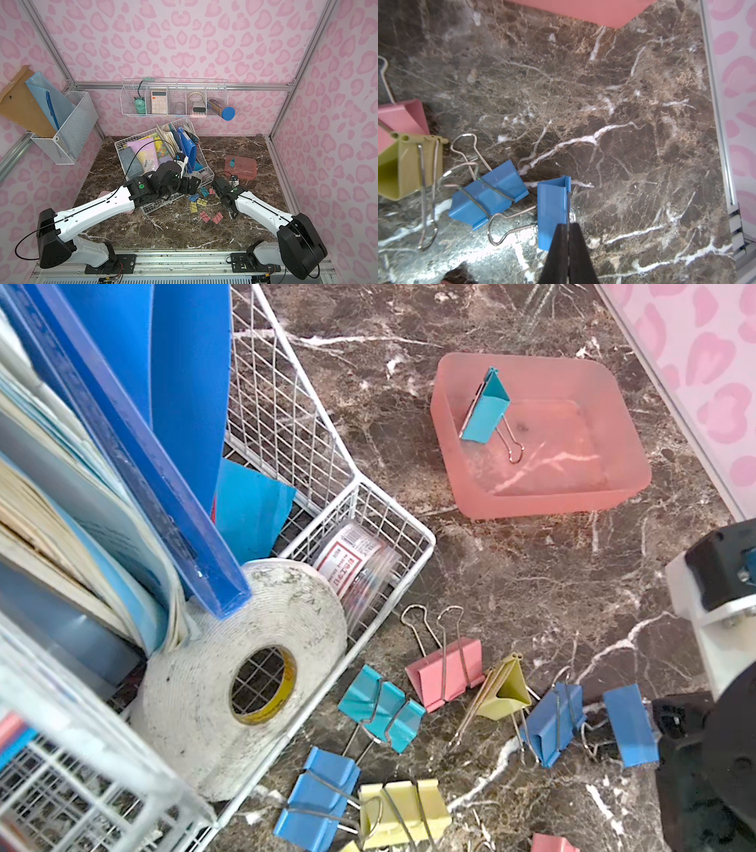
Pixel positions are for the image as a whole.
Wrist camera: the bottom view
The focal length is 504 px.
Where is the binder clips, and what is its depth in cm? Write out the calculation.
Position in the image: (403, 814)
Edges: (359, 818), (447, 810)
Size in the image = √((447 − 359)² + (818 − 810)²) = 88 px
Actual size ≈ 5.5 cm
Distance = focal length × actual size / size in the image = 504 × 5.5 / 88 = 31.5 cm
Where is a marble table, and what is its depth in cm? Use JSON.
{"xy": [515, 574], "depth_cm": 41.0}
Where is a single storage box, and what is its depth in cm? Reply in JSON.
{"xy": [544, 497], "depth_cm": 42.5}
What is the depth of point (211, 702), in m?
0.237
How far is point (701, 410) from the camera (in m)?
0.625
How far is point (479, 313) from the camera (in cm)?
51.0
